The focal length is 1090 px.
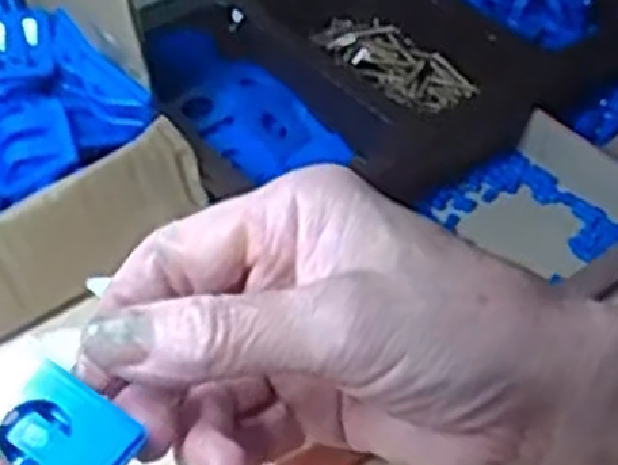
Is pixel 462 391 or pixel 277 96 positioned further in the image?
pixel 277 96

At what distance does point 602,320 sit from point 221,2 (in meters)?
0.40

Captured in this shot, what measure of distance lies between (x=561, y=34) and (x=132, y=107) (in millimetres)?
256

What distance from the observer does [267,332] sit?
0.894ft

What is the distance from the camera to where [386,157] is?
57.8 cm

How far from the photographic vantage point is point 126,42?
0.51m

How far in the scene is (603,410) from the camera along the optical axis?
29.0cm

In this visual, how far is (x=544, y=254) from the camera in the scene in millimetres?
542

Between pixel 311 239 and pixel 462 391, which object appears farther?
pixel 311 239

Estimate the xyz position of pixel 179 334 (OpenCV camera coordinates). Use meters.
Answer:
(-0.032, 0.026, 0.276)

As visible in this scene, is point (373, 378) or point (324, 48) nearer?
point (373, 378)

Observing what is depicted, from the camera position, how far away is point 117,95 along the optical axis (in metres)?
0.51

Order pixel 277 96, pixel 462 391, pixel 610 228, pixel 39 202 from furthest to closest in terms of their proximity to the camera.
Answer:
1. pixel 277 96
2. pixel 610 228
3. pixel 39 202
4. pixel 462 391

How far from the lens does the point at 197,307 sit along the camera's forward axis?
27.9 cm

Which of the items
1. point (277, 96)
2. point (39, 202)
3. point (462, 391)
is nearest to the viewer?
point (462, 391)

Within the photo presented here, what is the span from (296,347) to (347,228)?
0.138 feet

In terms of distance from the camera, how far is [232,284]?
31.4cm

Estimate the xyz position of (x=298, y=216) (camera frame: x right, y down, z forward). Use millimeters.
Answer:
(-3, -4, 303)

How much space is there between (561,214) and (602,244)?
2.9cm

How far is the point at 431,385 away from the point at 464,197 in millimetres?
309

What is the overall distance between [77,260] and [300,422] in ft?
0.74

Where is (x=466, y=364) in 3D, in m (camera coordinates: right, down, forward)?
(0.040, 0.033, 0.271)

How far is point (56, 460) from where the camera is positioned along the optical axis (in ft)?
0.91
